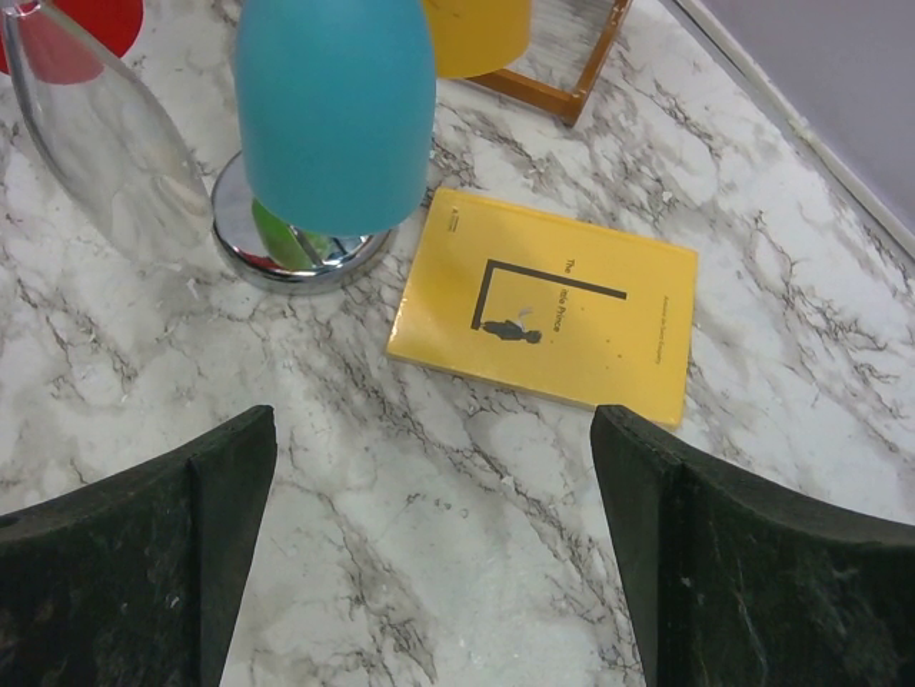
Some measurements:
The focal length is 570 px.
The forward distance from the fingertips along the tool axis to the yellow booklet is 20.9 cm.
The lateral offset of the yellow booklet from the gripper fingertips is 8.0 cm right.
